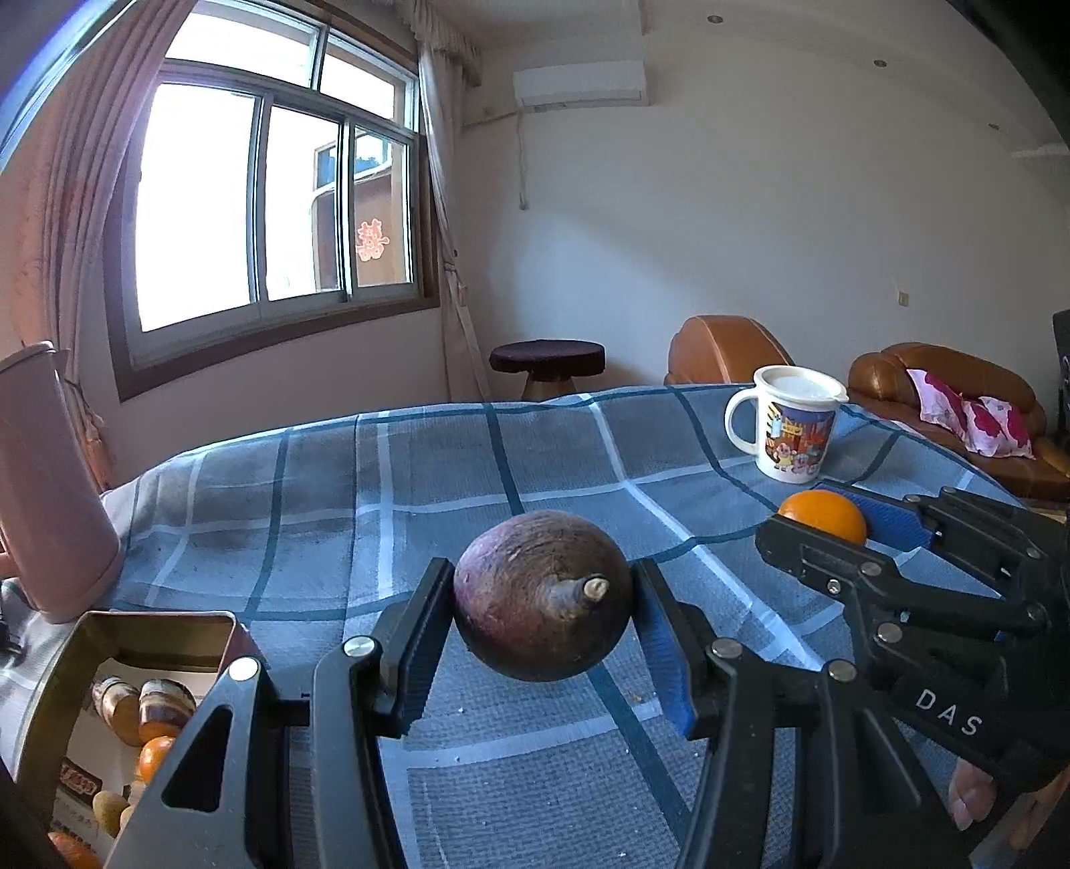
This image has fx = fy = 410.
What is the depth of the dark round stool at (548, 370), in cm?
211.6
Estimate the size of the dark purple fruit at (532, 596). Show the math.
Physical span: about 4.8 cm
Endpoints: (455, 606), (634, 585)
Apparent span = sqrt((634 - 455)^2 + (606 - 585)^2) = 180 px
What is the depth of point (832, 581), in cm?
9.8
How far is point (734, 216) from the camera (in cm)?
190.0
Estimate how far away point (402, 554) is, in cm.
26.6
